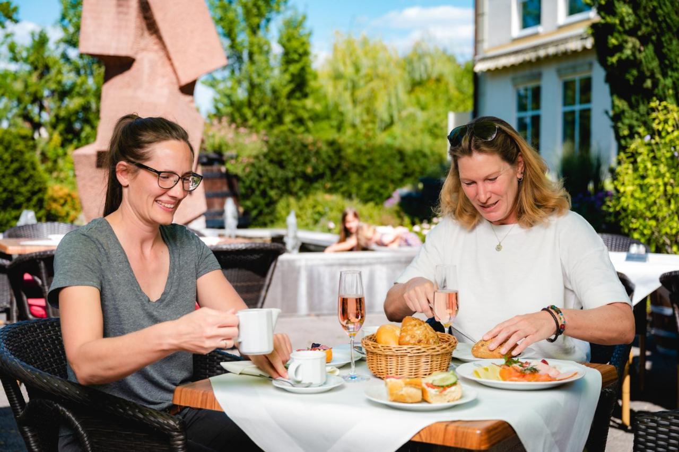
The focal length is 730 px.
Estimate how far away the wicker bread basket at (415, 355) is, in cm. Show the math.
Opposite edges: (361, 344), (457, 341)
Physical size ≈ 27.2 cm
Size in pixels = √((457 − 361)² + (344 − 341)²) = 96 px
Depth = focal length × physical size ÷ size in pixels = 730 × 27.2 ÷ 96 = 206.8 cm
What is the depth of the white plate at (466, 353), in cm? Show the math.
Opposite edges: (452, 357), (482, 359)
Physical size ≈ 9.8 cm
Size in pixels = √((482 − 452)² + (359 − 357)²) = 30 px
Depth = focal length × physical size ÷ size in pixels = 730 × 9.8 ÷ 30 = 238.5 cm
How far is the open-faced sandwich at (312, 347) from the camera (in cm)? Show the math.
Opposite edges: (297, 349), (330, 362)
Physical size ≈ 11.2 cm
Size in pixels = √((330 − 297)² + (362 − 349)²) = 35 px
Depth = focal length × physical size ÷ size in pixels = 730 × 11.2 ÷ 35 = 233.6 cm
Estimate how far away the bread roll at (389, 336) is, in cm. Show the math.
Opposite edges: (374, 334), (399, 334)
Physical size ≈ 7.3 cm
Size in pixels = 399 − 374 = 25 px
Depth = focal length × physical size ÷ size in pixels = 730 × 7.3 ÷ 25 = 213.2 cm
